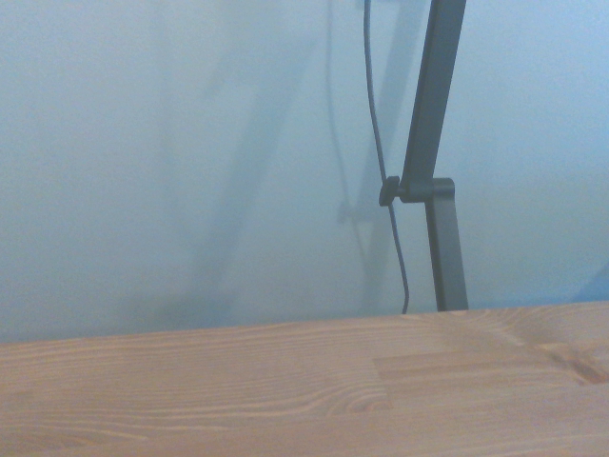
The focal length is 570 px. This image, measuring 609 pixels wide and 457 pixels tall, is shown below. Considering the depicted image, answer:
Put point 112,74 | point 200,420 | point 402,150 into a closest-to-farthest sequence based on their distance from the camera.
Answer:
point 200,420
point 112,74
point 402,150

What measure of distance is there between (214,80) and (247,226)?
219 millimetres

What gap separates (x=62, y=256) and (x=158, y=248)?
12.4 cm

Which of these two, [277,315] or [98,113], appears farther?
[277,315]

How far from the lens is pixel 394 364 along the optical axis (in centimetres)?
44.5

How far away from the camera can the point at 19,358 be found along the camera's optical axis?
1.345 ft

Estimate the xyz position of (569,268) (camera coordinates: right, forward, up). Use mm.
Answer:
(463, 1005, -57)

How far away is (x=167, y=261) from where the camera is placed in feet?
2.673

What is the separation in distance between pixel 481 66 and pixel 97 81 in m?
0.459

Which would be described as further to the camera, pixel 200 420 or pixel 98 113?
pixel 98 113

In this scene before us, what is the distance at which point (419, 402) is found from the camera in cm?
42.0

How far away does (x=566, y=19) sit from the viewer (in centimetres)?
70.9

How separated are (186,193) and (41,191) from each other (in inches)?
6.83

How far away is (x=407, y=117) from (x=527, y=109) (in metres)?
0.171

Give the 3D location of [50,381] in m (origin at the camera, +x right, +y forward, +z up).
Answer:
(-0.171, 0.395, -0.099)

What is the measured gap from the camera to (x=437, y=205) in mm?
618

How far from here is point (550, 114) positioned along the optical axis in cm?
79.4

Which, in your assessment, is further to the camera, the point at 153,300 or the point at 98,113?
the point at 153,300

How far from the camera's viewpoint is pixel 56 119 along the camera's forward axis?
657 mm

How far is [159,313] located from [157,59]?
0.397 m

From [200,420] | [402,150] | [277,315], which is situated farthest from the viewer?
[277,315]

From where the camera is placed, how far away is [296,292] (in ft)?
2.974

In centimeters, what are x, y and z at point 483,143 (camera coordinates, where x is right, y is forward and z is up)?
(25.2, 80.2, 12.8)
